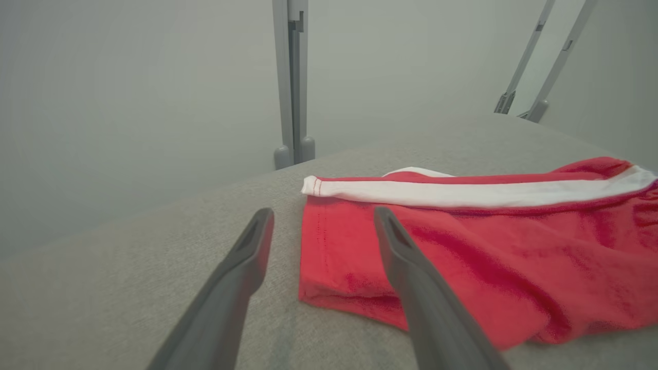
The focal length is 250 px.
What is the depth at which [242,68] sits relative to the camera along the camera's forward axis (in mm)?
456

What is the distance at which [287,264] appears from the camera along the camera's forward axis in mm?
195

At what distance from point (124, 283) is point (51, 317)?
0.046 meters

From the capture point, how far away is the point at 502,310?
14.5 cm

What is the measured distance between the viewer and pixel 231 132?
1.675 ft

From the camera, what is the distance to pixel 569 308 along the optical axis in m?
0.138

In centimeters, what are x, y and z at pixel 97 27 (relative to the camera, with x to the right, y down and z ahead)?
(-31.4, -23.1, 31.8)

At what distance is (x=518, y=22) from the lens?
2.671 ft

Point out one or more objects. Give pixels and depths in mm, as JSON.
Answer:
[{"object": "garment", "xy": [462, 247], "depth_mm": 174}]

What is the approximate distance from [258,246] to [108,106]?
458 millimetres

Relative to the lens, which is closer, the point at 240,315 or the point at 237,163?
the point at 240,315

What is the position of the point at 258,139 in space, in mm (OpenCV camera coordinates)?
(-158, -130, 557)

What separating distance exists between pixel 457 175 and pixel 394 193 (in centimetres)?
13.8

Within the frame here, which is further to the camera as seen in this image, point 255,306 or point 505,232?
point 505,232

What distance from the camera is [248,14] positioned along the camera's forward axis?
0.414 m

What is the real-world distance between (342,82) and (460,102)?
0.548m

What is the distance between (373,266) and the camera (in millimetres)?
162

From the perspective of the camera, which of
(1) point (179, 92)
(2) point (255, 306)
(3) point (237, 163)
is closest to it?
(2) point (255, 306)
